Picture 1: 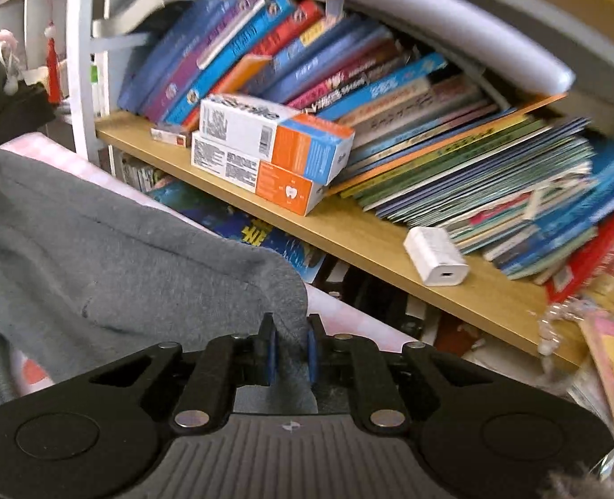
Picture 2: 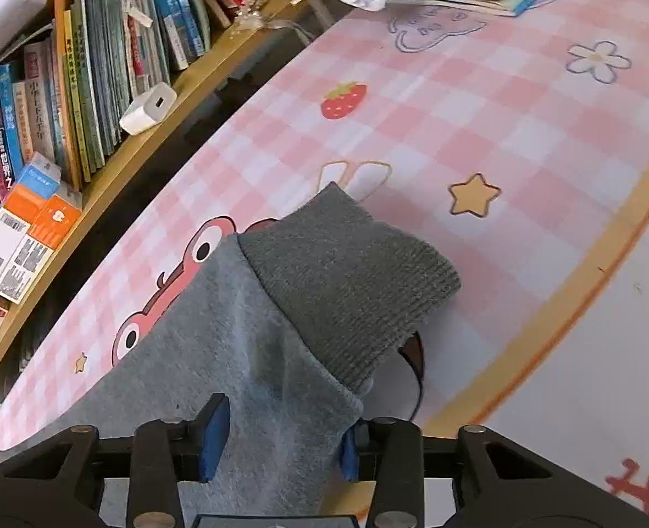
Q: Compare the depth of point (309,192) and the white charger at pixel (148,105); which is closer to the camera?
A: The nearer one is point (309,192).
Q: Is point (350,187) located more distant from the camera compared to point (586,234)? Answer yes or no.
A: yes
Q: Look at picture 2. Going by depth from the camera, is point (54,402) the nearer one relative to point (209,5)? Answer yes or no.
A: yes
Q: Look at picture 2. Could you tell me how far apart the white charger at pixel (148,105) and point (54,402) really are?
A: 296 mm or so.
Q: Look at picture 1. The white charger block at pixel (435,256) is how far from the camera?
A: Depth: 263 mm.
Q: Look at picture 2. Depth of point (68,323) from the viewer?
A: It's about 358 mm away.
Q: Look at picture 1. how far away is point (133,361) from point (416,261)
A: Around 252 mm.
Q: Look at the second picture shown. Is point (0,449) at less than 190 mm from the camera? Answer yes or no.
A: no
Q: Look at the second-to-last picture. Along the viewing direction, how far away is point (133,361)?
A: I'd say 70 mm.
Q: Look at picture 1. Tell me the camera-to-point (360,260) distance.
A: I'd estimate 292 mm.
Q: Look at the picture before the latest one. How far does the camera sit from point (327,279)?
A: Roughly 413 mm from the viewpoint.
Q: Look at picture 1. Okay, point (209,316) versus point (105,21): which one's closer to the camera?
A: Closer: point (209,316)
